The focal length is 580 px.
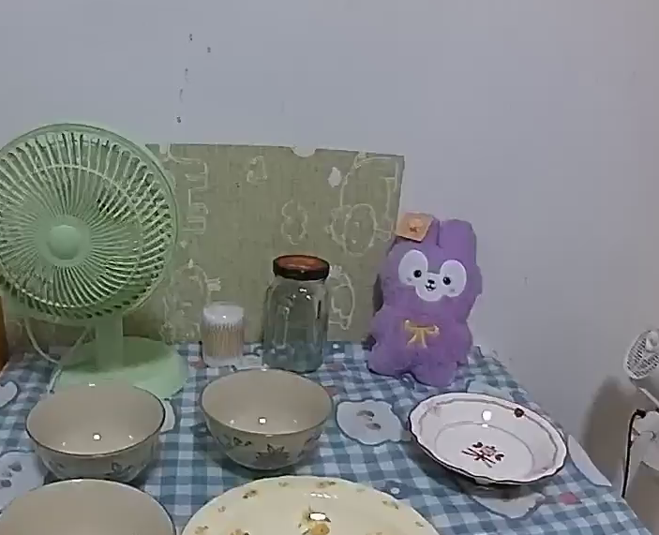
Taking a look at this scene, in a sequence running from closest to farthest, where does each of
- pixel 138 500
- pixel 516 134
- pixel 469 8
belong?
1. pixel 138 500
2. pixel 469 8
3. pixel 516 134

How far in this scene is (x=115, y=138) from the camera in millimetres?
504

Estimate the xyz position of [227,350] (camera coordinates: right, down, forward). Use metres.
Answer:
(-0.132, 0.108, 0.735)

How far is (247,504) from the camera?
1.410 ft

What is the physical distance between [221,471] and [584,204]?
2.254 ft

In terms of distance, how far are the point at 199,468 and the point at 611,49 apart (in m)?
0.849

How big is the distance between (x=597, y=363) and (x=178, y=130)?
0.789 m

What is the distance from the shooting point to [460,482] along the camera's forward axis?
21.18 inches

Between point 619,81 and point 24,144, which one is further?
point 619,81

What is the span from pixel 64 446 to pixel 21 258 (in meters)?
0.189

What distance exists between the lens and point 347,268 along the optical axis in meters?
0.813

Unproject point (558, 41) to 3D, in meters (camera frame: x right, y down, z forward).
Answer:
(0.355, -0.346, 0.779)

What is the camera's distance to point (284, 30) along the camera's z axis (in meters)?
0.705

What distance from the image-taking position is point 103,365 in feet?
2.135

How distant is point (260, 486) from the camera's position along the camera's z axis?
0.449 m

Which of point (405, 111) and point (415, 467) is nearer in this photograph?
point (415, 467)

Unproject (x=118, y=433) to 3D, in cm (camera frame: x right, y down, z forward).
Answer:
(-19.7, 15.5, 50.1)

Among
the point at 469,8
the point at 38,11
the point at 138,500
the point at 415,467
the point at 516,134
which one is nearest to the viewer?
the point at 138,500

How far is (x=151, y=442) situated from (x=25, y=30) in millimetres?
550

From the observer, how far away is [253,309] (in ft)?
2.630

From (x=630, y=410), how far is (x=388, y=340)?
0.607 metres

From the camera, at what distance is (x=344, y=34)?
2.368ft

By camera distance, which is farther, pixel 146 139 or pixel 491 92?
pixel 491 92
